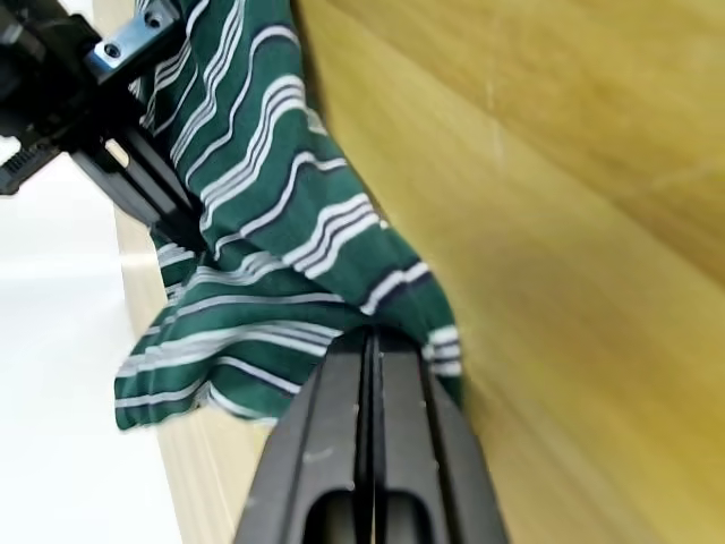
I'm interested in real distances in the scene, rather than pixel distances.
Kindly provide the distance between the spot at pixel (255, 358) and the spot at pixel (460, 198).
8.5 cm
If I drew a straight line from the spot at pixel (179, 178) to the spot at pixel (658, 478), how long would it be?
21.1 cm
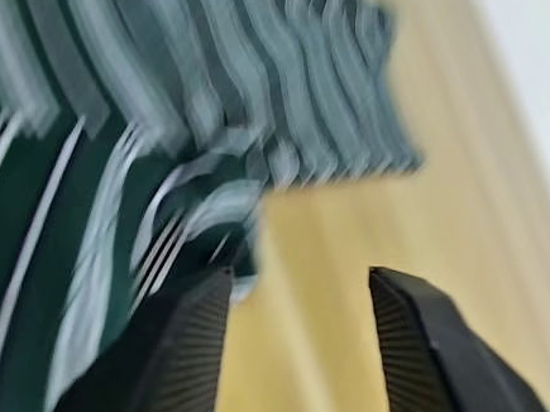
Kindly provide the distance between the spot at pixel (280, 339) and the spot at pixel (320, 214).
9.2 cm
If I drew a straight line from the spot at pixel (148, 118) to the spot at pixel (536, 25), how long would it be?
71.4 cm
